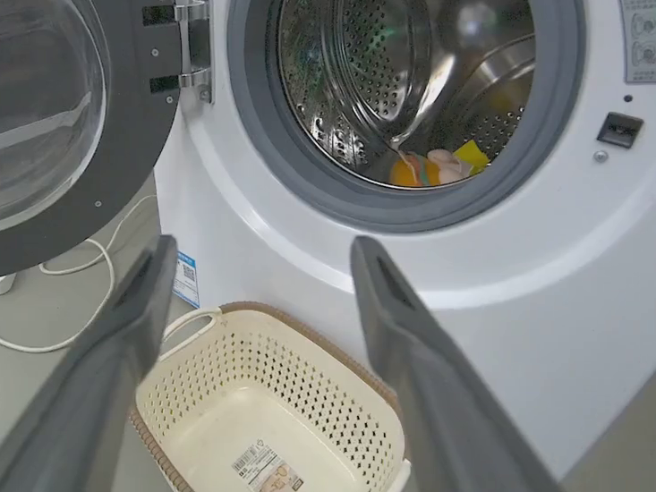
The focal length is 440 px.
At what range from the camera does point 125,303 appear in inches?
3.28

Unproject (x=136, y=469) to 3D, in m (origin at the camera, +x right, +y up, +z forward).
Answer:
(-0.252, -0.297, 0.555)

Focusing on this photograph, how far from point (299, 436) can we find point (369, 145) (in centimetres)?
50.8

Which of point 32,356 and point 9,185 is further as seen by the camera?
point 32,356

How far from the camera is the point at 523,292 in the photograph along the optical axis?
16.57 inches

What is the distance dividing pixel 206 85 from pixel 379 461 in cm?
50.6

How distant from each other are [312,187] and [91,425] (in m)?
0.463

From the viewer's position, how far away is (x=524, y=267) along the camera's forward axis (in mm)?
423

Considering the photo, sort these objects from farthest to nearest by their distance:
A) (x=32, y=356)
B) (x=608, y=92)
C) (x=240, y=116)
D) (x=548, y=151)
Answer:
(x=32, y=356) → (x=240, y=116) → (x=548, y=151) → (x=608, y=92)

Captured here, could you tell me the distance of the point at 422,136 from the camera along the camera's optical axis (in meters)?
0.826

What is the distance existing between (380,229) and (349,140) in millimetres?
369

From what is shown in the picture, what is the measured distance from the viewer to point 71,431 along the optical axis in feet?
0.196

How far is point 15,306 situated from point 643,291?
902mm

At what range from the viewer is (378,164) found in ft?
2.570

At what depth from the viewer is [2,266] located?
0.449m

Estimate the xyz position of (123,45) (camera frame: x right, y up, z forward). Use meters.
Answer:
(-0.210, 0.209, 0.416)

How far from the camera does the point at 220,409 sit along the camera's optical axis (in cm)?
64.0

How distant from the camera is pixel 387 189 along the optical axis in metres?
0.530

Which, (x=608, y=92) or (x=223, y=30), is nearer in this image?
(x=608, y=92)

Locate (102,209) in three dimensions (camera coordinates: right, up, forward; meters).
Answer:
(-0.273, 0.043, 0.495)

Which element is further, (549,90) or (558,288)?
(558,288)

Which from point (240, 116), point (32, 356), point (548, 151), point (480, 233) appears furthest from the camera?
point (32, 356)

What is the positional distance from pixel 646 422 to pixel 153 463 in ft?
2.379
